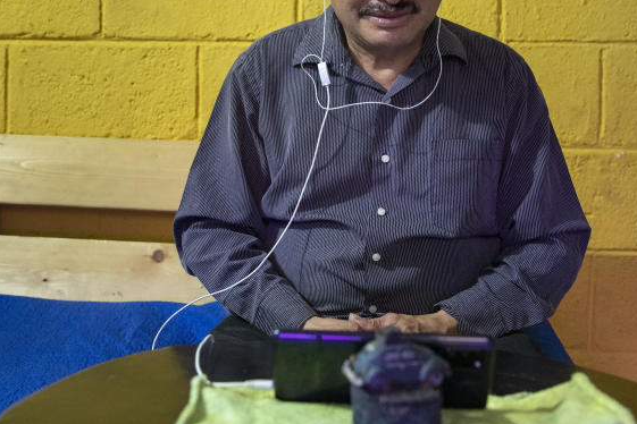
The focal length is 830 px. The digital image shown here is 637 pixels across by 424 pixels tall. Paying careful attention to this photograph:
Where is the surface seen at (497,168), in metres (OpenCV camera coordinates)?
(0.39, -0.10, 1.78)

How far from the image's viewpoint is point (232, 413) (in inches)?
38.4

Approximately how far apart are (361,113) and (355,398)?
0.94 metres

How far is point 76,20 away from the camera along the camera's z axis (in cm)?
249

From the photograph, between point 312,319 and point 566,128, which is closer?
point 312,319

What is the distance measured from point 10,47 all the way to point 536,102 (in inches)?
63.4

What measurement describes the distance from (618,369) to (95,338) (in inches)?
58.8

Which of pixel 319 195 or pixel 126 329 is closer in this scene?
pixel 319 195

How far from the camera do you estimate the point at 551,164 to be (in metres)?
1.79

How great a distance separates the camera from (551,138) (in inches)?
71.6

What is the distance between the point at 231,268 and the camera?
1.70 meters

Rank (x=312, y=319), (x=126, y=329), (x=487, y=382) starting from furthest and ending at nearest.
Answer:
(x=126, y=329) → (x=312, y=319) → (x=487, y=382)

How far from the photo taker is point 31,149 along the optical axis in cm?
247

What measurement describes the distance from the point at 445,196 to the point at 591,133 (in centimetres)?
84

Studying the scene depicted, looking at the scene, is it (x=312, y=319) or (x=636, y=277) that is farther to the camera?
(x=636, y=277)

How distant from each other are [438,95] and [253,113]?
1.34 ft

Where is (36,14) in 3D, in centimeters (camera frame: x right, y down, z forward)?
(-85, -60, 250)

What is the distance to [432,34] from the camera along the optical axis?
72.1 inches

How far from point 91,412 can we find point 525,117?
3.75 ft

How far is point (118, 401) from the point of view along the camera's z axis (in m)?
1.10

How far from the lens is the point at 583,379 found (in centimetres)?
107

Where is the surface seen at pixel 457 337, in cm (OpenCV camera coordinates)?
(16, 15, 98)

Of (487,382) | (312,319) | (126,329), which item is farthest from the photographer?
(126,329)
